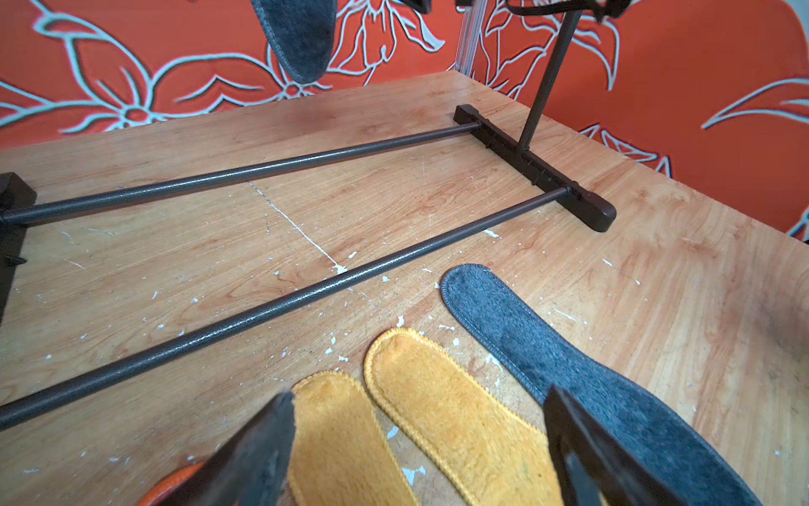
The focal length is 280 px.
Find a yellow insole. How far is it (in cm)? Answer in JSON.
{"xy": [487, 448], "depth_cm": 18.8}
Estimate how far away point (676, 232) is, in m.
0.377
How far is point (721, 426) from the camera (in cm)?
21.8
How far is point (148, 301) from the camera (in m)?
0.229
